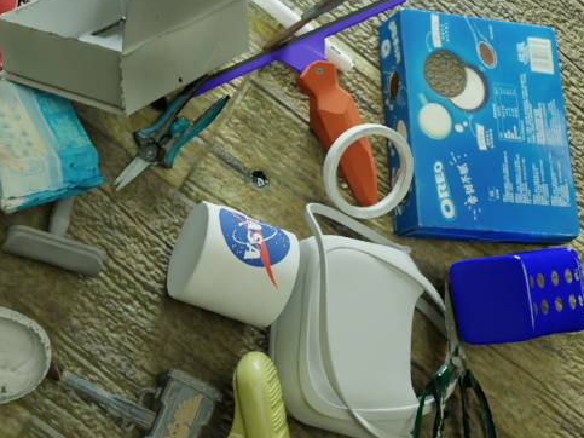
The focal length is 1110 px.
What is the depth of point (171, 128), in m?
1.049
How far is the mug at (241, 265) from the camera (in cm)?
101.9
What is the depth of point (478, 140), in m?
1.139
